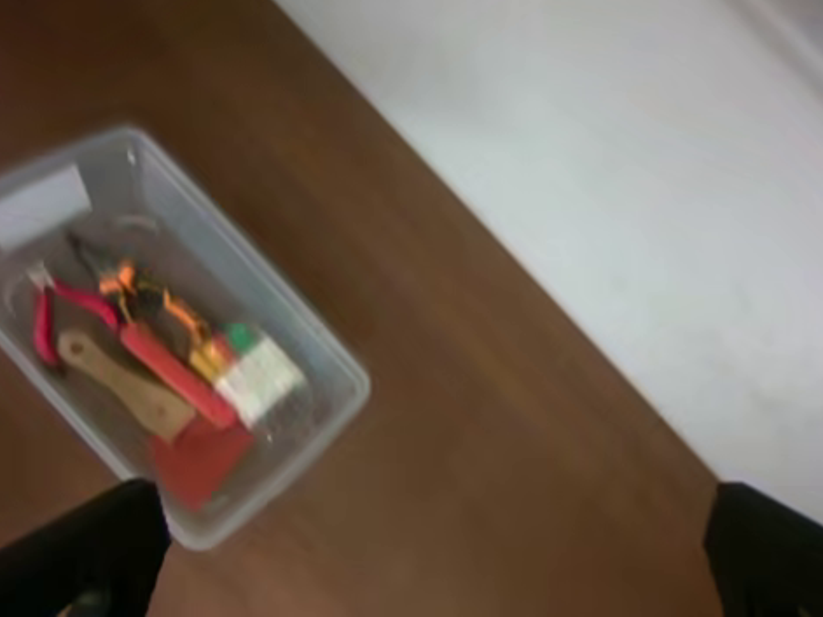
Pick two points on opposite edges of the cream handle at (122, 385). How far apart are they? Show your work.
Physical span ≈ 13.1 cm
Opposite edges: (59, 342), (185, 427)
Span in pixels = √((185 - 59)² + (427 - 342)²) = 152 px
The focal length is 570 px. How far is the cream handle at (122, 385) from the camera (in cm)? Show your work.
Distance = focal length · physical span / span in pixels = 570 · 13.1 / 152 = 49.1 cm
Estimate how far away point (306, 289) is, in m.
0.60
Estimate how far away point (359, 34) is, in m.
0.68
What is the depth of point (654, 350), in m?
0.66
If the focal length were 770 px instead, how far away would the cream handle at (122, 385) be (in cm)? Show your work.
Distance = focal length · physical span / span in pixels = 770 · 13.1 / 152 = 66.4 cm
